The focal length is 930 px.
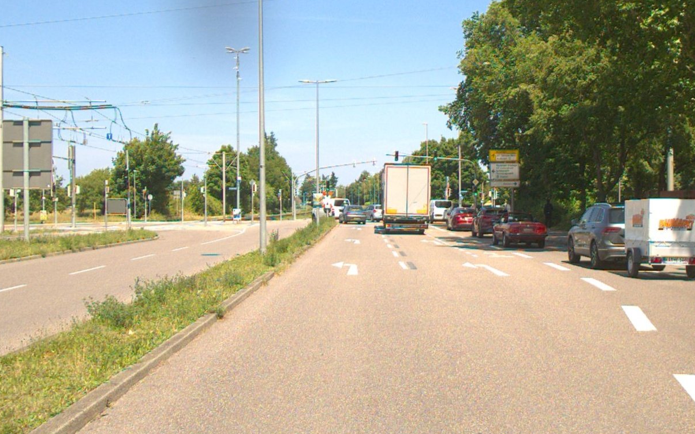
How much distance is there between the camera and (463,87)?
69.2m

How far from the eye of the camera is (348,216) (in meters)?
71.8

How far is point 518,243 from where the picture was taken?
3566 cm

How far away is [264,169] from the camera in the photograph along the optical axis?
25824 millimetres

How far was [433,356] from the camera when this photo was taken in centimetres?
941

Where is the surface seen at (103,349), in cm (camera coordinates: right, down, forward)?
(-255, 132, 991)

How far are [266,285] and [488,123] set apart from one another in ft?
186

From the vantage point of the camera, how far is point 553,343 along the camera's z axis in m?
10.3

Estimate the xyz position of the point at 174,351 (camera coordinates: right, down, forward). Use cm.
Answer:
(-175, 130, 956)

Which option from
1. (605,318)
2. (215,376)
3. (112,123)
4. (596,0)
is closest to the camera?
(215,376)

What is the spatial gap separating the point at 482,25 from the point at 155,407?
2256 inches

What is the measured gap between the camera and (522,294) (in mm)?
16060

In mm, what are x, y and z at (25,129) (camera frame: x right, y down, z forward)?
(-11592, -3014, 34196)

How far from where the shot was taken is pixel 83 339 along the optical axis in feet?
33.4

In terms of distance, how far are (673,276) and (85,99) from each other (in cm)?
4060

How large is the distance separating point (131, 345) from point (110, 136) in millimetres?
49392

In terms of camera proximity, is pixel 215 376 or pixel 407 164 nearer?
pixel 215 376

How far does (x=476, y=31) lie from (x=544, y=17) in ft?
101

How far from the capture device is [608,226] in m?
22.8

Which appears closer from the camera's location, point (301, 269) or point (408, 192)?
point (301, 269)

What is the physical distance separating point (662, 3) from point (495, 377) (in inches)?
962

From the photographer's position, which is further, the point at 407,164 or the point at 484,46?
the point at 484,46

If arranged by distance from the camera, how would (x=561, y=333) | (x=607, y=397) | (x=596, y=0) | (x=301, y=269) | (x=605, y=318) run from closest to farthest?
(x=607, y=397)
(x=561, y=333)
(x=605, y=318)
(x=301, y=269)
(x=596, y=0)
